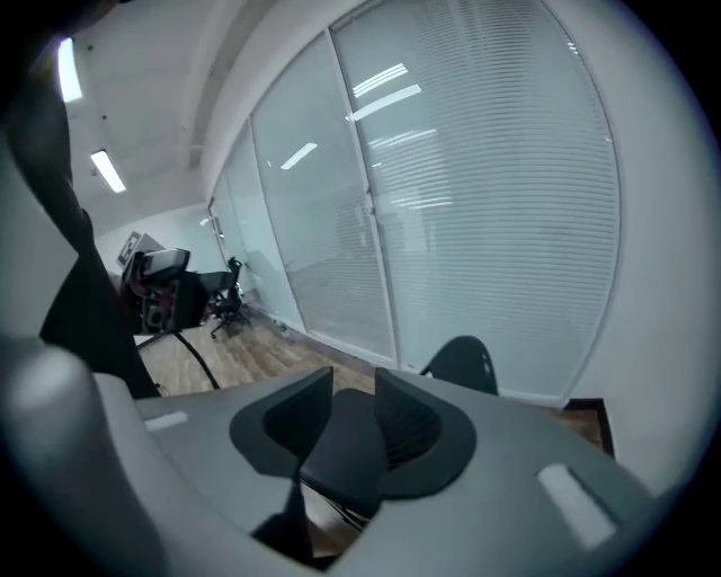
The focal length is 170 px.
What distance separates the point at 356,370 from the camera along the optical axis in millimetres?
1303

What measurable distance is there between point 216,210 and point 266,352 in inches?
113.34

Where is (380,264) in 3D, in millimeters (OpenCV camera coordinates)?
(114, -117, 944)

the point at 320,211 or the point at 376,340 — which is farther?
the point at 376,340

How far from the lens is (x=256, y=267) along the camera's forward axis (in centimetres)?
214.5

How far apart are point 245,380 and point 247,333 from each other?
3.490 feet

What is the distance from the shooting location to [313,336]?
1.81 m

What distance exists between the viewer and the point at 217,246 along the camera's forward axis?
115.25 inches

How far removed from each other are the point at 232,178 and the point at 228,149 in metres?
0.40

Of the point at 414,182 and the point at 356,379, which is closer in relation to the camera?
the point at 414,182

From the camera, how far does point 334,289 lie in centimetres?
131.4

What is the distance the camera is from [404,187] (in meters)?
0.73

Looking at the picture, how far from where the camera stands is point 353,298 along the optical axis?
122.2 centimetres

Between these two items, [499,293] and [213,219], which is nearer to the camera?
[499,293]

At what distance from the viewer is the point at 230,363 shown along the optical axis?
5.248 ft

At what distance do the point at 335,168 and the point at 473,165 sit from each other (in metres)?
0.73

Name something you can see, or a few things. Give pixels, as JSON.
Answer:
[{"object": "backrest", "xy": [462, 364]}, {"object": "seat", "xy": [337, 451]}]

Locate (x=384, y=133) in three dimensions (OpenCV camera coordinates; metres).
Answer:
(0.122, -0.741, 0.665)
